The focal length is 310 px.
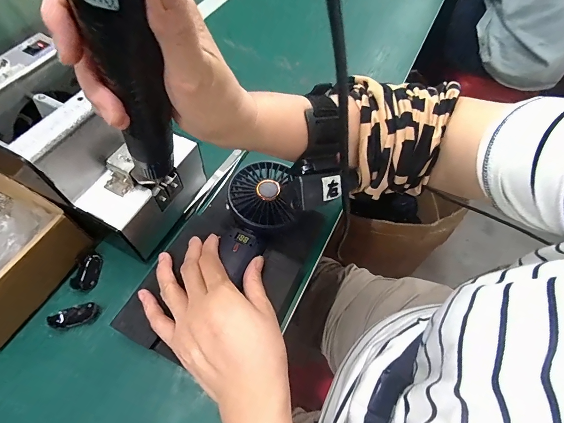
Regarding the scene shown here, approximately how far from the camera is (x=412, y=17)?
68.0 centimetres

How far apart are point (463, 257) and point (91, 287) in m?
1.260

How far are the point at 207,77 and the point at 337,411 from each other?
1.221 feet

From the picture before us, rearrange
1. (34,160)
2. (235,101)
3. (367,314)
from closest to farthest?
(235,101) → (34,160) → (367,314)

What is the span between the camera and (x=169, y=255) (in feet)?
1.061

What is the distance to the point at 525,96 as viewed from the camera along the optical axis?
1011mm

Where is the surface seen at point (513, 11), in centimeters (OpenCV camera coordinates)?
(62.8, -54.2, 85.6)

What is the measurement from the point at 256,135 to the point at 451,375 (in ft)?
0.741

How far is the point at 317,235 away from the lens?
1.143ft

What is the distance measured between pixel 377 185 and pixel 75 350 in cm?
33.9

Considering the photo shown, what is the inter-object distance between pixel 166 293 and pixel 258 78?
0.520 metres

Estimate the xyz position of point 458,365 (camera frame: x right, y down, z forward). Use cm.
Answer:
(12.5, 10.9, 22.4)

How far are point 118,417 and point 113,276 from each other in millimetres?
138

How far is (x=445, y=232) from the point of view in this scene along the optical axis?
78.6 cm

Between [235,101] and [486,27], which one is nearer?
[235,101]

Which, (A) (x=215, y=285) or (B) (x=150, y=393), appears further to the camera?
(B) (x=150, y=393)

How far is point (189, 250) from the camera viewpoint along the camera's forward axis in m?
0.311

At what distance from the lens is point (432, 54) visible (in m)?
0.949

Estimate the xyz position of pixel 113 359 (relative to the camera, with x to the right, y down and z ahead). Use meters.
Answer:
(-0.170, 0.149, 0.317)

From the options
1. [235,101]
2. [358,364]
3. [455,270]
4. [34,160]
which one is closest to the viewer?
[235,101]

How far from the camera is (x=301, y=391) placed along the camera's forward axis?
590 millimetres

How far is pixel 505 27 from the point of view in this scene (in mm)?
868
